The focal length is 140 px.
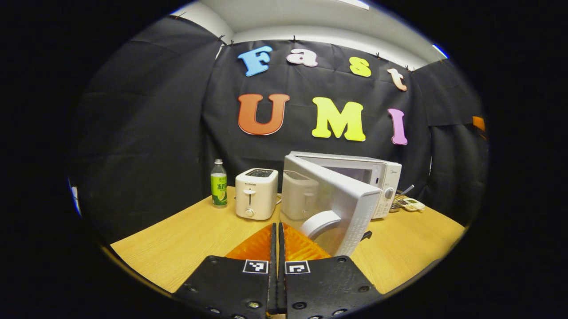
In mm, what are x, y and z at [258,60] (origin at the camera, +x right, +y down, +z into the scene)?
(-166, -807, 749)

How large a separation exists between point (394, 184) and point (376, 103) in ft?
2.254

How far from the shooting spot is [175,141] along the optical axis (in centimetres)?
63.7

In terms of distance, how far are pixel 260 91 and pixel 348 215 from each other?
2.867 feet

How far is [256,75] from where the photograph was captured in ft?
2.499

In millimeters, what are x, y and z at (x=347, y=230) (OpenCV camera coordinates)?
(65, 79, 116)

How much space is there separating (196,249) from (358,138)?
3.008 ft

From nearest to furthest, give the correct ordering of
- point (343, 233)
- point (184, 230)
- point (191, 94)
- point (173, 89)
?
point (343, 233) → point (184, 230) → point (173, 89) → point (191, 94)

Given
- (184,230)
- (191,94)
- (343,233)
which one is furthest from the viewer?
(191,94)

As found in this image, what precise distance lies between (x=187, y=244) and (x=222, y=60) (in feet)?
4.029

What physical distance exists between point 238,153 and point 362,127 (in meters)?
0.766

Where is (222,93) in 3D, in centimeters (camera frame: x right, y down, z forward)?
(-38.9, -50.2, 77.3)

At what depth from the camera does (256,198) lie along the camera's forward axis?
396 millimetres

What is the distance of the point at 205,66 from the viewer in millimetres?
674

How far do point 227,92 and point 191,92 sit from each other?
244mm

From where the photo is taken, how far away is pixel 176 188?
2.173 ft

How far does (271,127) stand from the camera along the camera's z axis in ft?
2.544

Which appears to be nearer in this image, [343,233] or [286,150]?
[343,233]

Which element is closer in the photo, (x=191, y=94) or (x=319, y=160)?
(x=319, y=160)

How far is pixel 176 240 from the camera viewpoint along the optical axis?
22.5cm

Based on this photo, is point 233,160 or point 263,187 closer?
point 263,187

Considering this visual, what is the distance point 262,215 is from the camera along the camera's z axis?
1.341 feet

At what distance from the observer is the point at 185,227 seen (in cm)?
29.5
